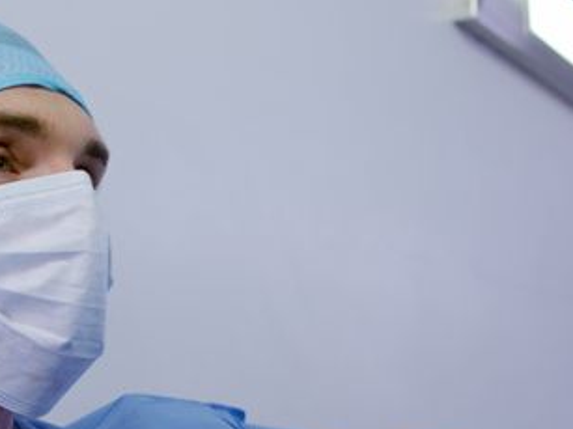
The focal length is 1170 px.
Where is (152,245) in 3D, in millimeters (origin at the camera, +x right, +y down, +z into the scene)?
(-126, 29, 1101)

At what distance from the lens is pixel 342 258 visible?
133 centimetres

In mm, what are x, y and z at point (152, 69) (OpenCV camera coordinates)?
(-129, -139, 1132)

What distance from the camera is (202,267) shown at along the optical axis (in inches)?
45.1

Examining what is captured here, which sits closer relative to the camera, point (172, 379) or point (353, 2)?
point (172, 379)

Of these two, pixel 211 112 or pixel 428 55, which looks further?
pixel 428 55

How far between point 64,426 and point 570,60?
1194 millimetres

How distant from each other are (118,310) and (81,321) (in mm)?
223

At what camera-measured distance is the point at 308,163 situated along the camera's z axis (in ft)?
4.26

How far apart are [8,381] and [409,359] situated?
701 mm

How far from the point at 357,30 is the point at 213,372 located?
1.58 ft

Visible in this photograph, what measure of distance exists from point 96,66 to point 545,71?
36.6 inches

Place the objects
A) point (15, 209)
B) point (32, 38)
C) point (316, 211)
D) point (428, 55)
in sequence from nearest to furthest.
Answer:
point (15, 209) < point (32, 38) < point (316, 211) < point (428, 55)

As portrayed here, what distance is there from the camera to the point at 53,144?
87cm

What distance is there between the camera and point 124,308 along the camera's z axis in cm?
107

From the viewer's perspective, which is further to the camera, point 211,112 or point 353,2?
point 353,2

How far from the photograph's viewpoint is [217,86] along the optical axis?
1198 millimetres

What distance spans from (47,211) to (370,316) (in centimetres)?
60

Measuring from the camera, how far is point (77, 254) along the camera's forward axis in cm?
84

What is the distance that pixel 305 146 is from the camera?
1.30 m

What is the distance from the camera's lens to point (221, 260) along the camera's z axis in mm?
1168

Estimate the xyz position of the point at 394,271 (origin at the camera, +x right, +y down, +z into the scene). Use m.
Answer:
(0.13, 0.07, 1.42)

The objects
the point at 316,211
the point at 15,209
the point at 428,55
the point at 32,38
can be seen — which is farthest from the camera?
the point at 428,55
